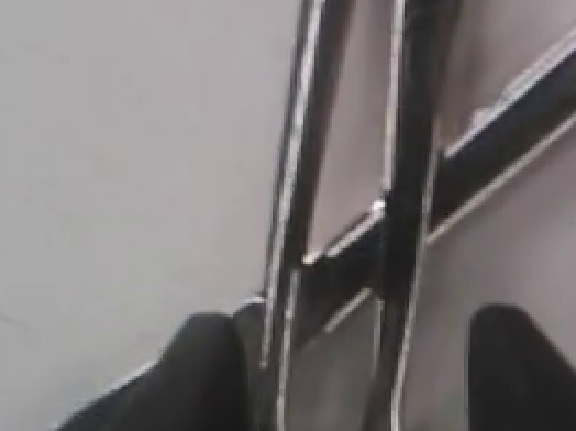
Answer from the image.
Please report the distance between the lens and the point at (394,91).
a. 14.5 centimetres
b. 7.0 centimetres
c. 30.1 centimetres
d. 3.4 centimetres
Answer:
a. 14.5 centimetres
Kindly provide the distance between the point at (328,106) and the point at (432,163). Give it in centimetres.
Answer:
1.6 centimetres
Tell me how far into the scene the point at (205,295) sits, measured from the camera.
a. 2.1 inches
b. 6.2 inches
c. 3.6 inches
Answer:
b. 6.2 inches
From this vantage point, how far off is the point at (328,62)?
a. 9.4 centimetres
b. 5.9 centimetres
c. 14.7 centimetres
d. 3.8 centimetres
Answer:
c. 14.7 centimetres
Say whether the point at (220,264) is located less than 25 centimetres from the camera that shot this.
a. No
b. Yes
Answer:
b. Yes
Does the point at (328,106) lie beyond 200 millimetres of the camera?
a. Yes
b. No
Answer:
b. No
